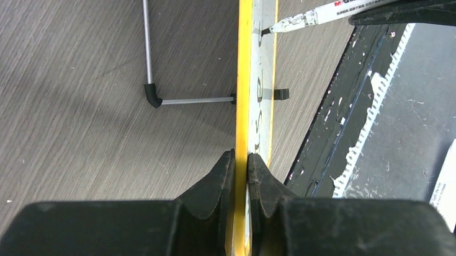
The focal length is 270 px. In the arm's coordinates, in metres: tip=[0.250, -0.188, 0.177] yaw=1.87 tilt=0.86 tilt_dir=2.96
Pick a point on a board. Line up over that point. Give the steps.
Board: at (250, 58)
Going straight down, the gripper lands at: (169, 123)
Gap right in the picture ≈ -0.005 m, ignoring height (the point only appears right of the landing spot because of the viewpoint)
Gap up in the picture ≈ 0.052 m
Picture right, in the arm's axes = (cos(yaw), sin(yaw)) = (cos(1.87), sin(1.87)) = (-0.295, 0.956)
Picture up, in the arm's axes = (-sin(yaw), cos(yaw)) = (-0.956, -0.295)
Move = gap right × picture right + gap up × picture up = -0.005 × (-0.295, 0.956) + 0.052 × (-0.956, -0.295) = (-0.048, -0.020) m
Goal = tip + move = (0.250, -0.188) + (-0.048, -0.020) = (0.202, -0.208) m
Distance to move = √((-0.048)² + (-0.020)²) = 0.052 m
Lined up already (within 0.02 m)? 0.052 ≥ 0.02, so no
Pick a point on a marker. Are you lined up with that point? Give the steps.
Marker: at (362, 2)
Going straight down, the gripper lands at: (169, 123)
Gap right in the picture ≈ 0.065 m
Gap up in the picture ≈ 0.087 m
Picture right, in the arm's axes = (cos(yaw), sin(yaw)) = (cos(1.87), sin(1.87)) = (-0.295, 0.956)
Picture up, in the arm's axes = (-sin(yaw), cos(yaw)) = (-0.956, -0.295)
Move = gap right × picture right + gap up × picture up = 0.065 × (-0.295, 0.956) + 0.087 × (-0.956, -0.295) = (-0.102, 0.036) m
Goal = tip + move = (0.250, -0.188) + (-0.102, 0.036) = (0.148, -0.152) m
Distance to move = √((-0.102)² + 0.036²) = 0.108 m
Lined up (within 0.02 m)? 0.108 ≥ 0.02, so no
